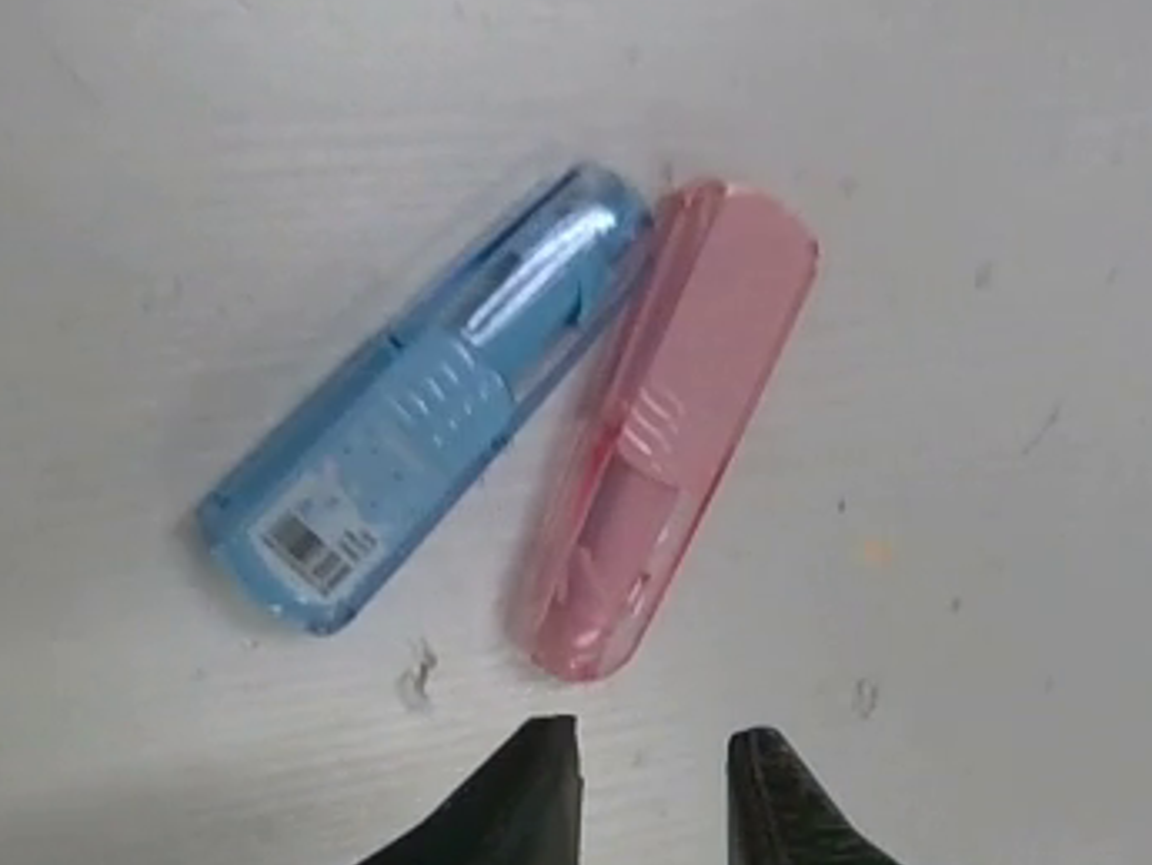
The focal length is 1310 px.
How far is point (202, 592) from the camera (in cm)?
19.8
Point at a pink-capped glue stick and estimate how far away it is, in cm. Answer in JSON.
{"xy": [732, 272], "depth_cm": 21.3}
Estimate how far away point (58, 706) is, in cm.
19.2
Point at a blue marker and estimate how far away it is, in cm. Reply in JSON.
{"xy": [315, 519], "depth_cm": 18.9}
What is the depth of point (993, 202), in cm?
24.5
